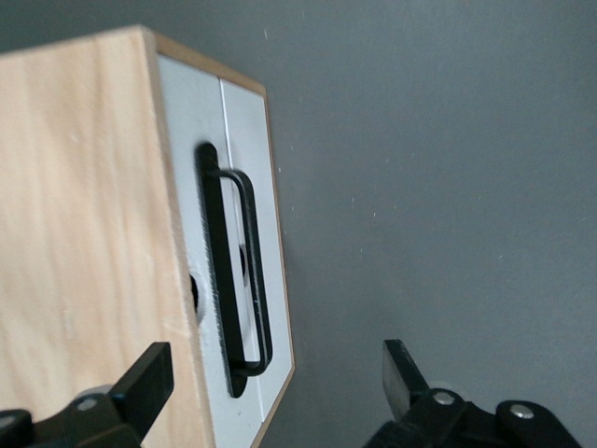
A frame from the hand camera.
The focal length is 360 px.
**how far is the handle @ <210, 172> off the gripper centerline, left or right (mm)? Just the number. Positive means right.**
-55

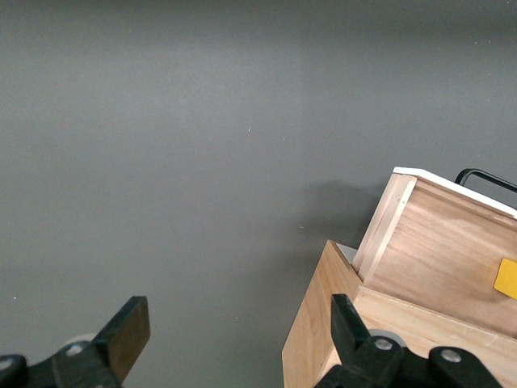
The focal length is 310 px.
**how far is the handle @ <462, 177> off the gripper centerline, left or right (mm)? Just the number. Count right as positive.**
+287

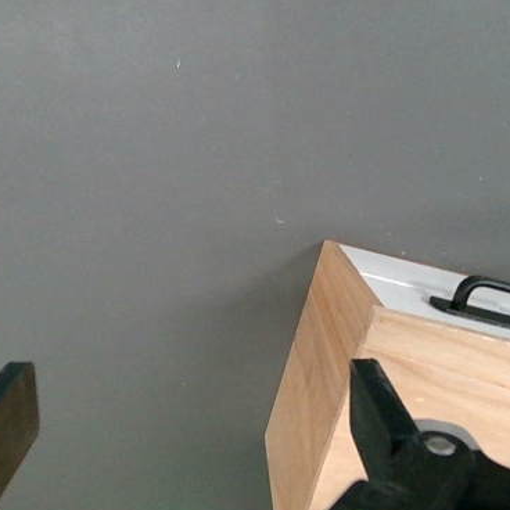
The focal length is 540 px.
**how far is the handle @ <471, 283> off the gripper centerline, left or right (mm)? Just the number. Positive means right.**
+218

